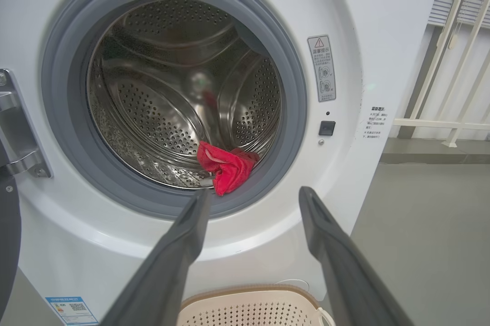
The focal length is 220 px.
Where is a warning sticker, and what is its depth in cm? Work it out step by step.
Position in the image: (320, 46)
Edge pixels: (317, 36), (329, 100)
Span in pixels = √((329 − 317)² + (100 − 36)²) = 65 px
True span ≈ 8.1 cm
Distance = focal length × true span ÷ span in pixels = 220 × 8.1 ÷ 65 = 27.4 cm
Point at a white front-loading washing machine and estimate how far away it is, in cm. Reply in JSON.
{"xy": [128, 79], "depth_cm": 54.8}
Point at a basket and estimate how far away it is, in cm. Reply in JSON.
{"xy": [259, 304], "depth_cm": 43.4}
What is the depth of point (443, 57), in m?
1.07
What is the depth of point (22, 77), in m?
0.23
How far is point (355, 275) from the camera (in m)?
0.06
